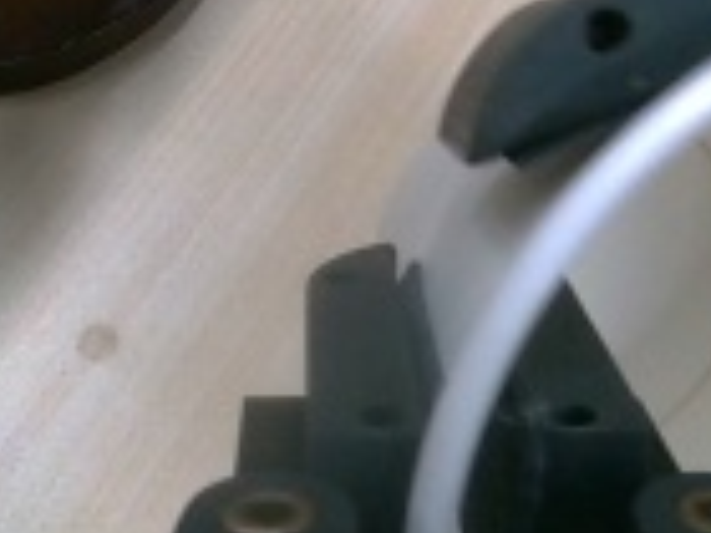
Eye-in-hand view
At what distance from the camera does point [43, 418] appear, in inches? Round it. Somewhere near 7in.
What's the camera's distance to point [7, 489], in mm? The depth is 161mm.
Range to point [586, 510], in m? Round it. Point [586, 510] sits about 0.07m away.
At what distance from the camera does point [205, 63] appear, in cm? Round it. That's 20cm.
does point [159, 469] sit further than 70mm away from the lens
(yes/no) yes
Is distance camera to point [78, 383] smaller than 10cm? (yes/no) no
